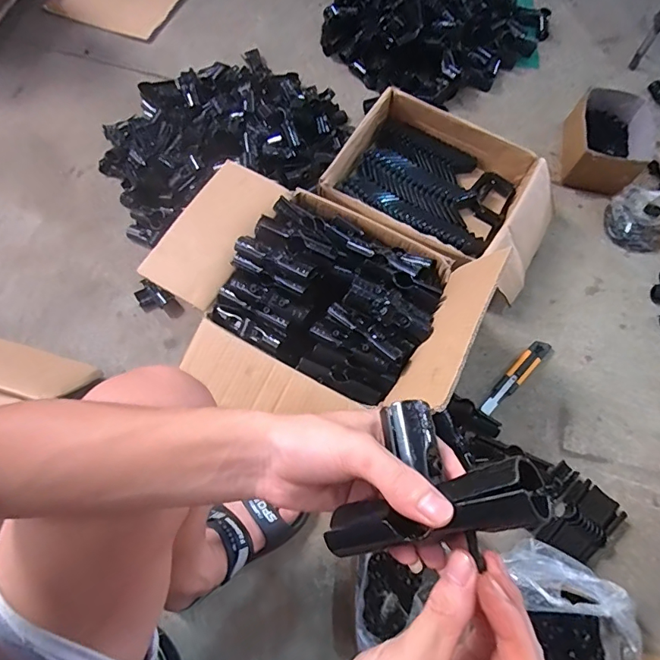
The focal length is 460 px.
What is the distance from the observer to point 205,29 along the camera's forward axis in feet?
3.789

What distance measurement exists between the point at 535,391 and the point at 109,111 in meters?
1.076

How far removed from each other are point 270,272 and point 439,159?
464 millimetres

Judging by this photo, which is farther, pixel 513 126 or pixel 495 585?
pixel 513 126

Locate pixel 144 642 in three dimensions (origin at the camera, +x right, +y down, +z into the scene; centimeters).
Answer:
(-19.4, 32.7, 48.1)

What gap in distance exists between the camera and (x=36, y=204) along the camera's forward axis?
950 millimetres

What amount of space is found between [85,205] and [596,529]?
43.38 inches

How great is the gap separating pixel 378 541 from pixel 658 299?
0.882m

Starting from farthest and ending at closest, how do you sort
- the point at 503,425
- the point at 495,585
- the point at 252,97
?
the point at 252,97 → the point at 503,425 → the point at 495,585

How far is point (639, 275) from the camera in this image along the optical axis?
0.915 meters

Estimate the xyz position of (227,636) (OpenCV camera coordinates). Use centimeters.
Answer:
(-15.4, 45.7, 68.7)

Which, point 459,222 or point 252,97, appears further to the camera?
point 252,97

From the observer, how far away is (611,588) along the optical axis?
621mm

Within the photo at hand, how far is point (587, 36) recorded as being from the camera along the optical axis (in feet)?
3.834

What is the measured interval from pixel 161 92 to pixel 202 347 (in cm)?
62.7

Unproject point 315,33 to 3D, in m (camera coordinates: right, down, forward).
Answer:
(-0.034, -0.720, 1.115)

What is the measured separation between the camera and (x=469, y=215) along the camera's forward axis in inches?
35.82

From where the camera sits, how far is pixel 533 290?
2.970ft

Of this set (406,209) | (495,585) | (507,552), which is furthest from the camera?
(406,209)

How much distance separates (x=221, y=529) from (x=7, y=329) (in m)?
0.539

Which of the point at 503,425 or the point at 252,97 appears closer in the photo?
the point at 503,425

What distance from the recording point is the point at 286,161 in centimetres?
91.3

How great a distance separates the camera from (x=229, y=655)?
0.680 m
